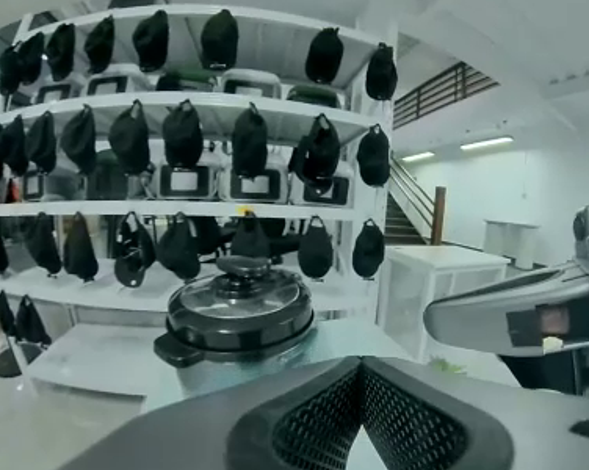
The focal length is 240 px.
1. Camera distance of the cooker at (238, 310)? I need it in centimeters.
35.2 cm
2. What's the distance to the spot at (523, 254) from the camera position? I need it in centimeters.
254.5 cm
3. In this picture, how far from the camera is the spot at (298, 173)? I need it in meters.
0.903 m
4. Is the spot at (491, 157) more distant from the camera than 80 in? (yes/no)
Yes
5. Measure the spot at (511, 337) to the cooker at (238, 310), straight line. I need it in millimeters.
337 mm
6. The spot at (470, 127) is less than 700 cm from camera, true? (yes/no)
Yes
